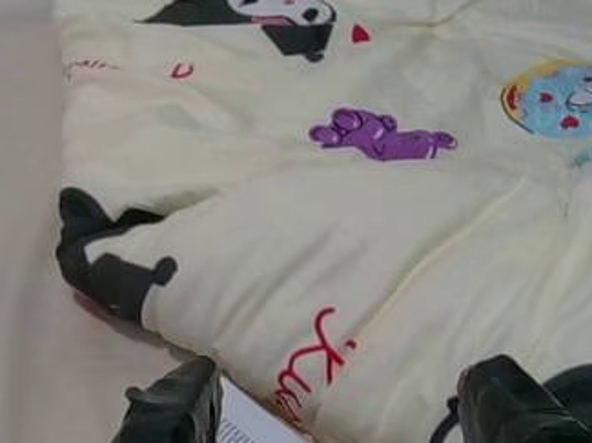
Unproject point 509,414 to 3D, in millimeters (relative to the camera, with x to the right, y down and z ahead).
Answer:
(25, 23, 88)

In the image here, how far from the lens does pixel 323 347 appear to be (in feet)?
1.315

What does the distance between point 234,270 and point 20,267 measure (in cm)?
21.2

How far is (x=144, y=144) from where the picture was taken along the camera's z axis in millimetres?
575

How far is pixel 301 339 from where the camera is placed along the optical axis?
1.334 feet

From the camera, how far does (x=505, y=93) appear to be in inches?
25.60

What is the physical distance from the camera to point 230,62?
68.2cm

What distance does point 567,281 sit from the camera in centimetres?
38.7

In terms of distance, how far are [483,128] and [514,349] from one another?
281mm

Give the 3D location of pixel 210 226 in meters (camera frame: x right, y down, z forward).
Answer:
(-0.053, 0.004, 0.452)

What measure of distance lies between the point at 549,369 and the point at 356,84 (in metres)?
0.366

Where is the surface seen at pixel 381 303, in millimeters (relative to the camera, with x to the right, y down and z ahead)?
(45, 44, 400)

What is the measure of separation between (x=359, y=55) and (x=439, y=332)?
0.383 m

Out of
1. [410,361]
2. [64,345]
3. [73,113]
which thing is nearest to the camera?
[410,361]

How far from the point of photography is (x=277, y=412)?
42.4 cm

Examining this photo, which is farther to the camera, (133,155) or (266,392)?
(133,155)

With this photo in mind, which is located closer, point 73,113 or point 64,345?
point 64,345

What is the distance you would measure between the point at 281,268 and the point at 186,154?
0.567ft

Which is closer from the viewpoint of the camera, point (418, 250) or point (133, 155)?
point (418, 250)

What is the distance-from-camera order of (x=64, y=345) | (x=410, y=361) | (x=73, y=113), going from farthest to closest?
(x=73, y=113), (x=64, y=345), (x=410, y=361)

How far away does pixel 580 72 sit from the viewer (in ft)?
2.218

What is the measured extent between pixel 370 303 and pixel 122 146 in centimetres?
26.9

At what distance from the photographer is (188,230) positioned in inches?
17.94
